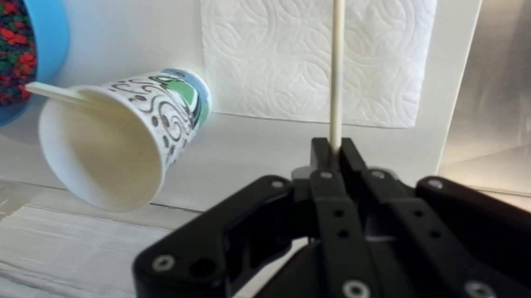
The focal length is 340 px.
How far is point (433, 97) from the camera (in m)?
0.271
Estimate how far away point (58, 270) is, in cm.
32.1
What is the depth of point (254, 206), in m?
0.107
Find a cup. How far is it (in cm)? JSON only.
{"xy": [111, 151], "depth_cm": 25.5}
